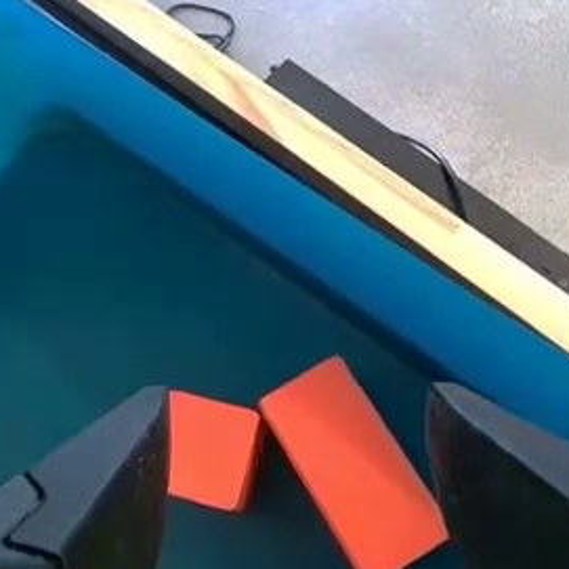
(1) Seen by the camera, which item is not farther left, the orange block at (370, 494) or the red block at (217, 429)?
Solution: the orange block
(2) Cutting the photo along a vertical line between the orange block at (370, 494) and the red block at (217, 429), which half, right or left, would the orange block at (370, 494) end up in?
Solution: right
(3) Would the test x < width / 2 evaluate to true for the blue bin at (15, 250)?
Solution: yes
